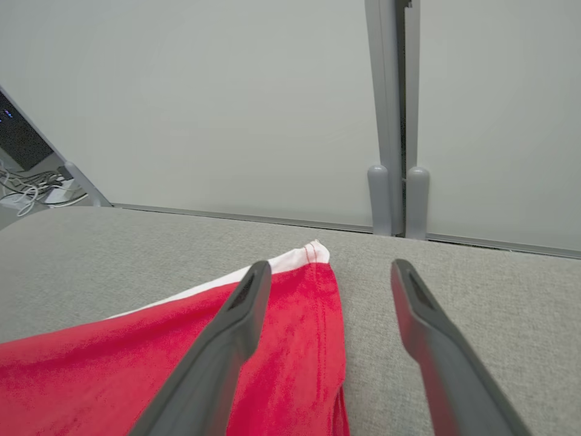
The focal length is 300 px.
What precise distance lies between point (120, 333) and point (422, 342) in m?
0.20

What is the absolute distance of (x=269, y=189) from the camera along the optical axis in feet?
2.31

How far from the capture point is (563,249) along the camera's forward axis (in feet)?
1.55

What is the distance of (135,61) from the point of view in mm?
592

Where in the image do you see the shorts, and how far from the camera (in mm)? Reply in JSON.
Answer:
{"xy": [89, 376], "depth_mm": 199}

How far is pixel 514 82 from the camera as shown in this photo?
34.3 centimetres

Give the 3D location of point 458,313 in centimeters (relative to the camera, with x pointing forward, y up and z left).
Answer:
(18.5, -6.3, -11.0)

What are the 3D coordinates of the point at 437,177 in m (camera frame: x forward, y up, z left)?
(0.493, 0.069, -0.253)

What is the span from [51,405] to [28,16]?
2.520ft

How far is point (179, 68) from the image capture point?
562mm

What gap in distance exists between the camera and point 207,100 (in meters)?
0.59

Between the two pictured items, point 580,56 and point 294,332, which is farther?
point 580,56

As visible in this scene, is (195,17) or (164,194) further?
(164,194)

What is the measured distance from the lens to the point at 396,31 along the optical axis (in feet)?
1.24

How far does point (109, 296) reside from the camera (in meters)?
0.28

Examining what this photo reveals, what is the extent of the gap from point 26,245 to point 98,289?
0.644 ft

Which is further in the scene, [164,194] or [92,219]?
[164,194]

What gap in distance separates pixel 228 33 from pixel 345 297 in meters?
0.45
